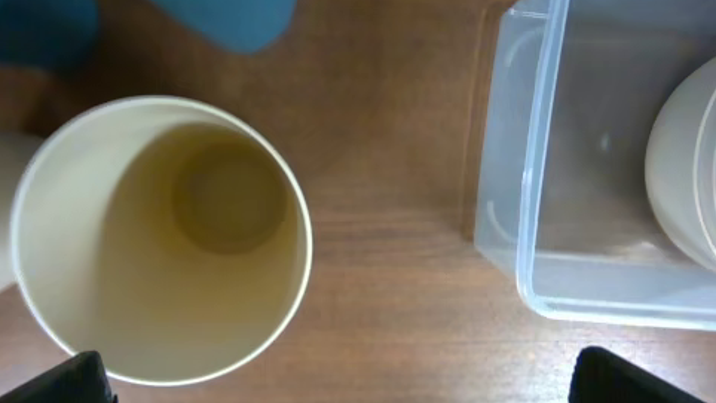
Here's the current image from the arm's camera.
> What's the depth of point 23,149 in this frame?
0.226 m
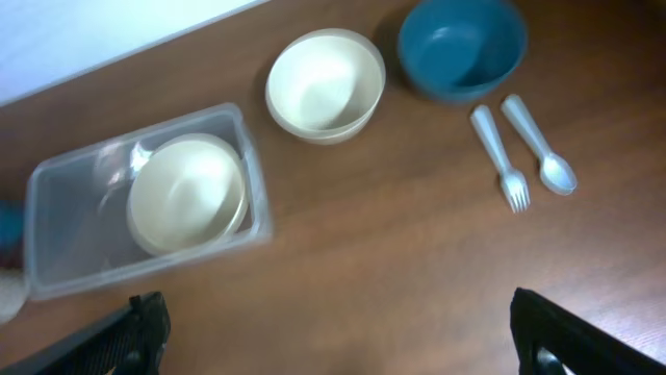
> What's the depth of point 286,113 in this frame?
0.518 m
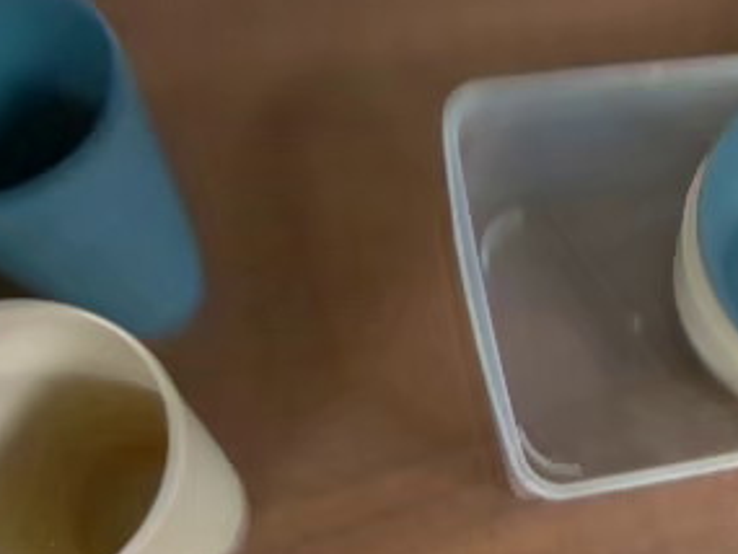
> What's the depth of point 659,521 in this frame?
0.401 m
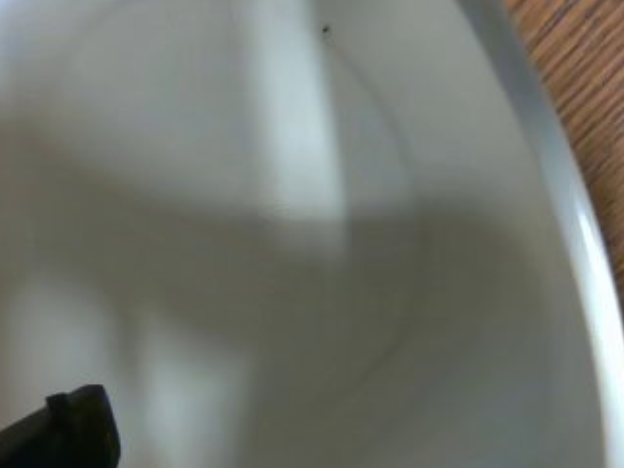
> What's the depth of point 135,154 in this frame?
0.145 m
